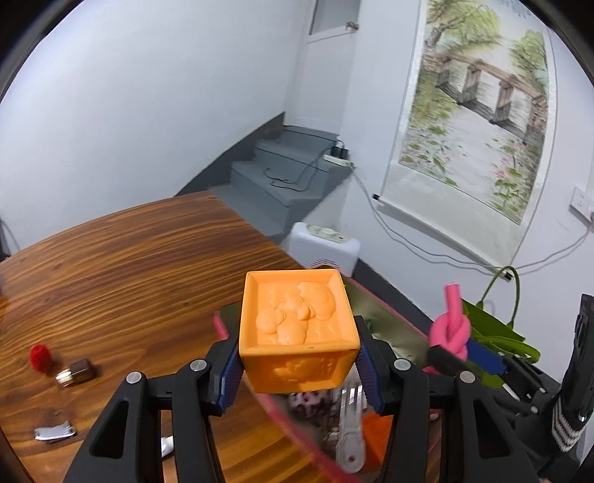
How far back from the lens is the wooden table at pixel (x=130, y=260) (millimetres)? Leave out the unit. 352
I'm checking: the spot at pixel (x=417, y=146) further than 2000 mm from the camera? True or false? False.
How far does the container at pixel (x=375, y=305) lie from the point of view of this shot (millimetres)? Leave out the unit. 281
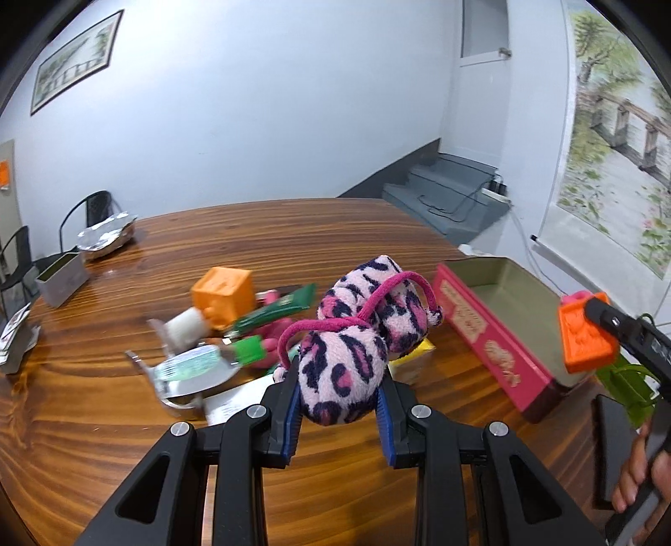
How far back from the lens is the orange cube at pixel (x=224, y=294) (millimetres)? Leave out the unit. 249
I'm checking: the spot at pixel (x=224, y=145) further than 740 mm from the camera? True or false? True.
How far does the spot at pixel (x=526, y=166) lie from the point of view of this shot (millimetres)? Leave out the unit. 1004
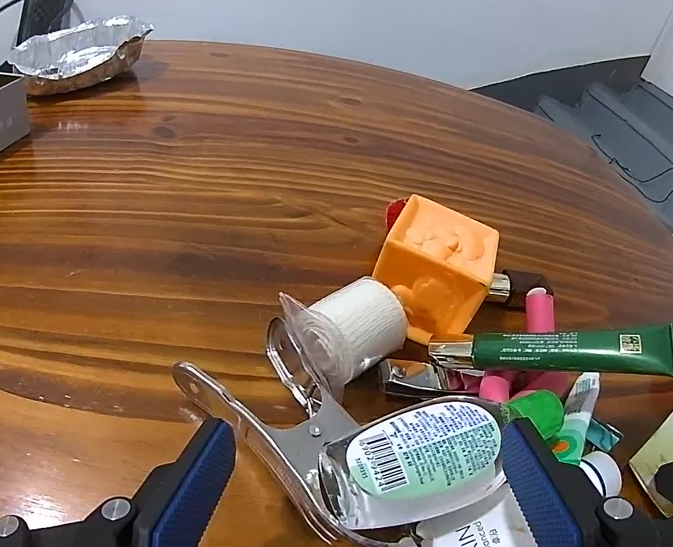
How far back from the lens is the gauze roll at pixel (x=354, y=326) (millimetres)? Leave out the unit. 175
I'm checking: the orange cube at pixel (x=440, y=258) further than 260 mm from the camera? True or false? False.
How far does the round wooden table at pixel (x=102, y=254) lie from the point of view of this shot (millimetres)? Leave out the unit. 221
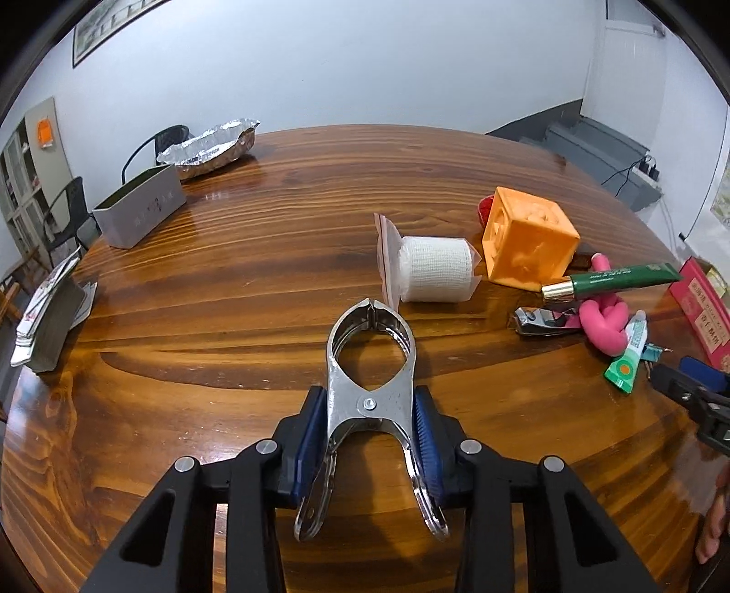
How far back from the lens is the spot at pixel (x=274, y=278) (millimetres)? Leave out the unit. 186
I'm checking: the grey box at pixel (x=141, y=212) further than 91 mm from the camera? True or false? True.
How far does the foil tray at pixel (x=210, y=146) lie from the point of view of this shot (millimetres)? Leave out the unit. 422
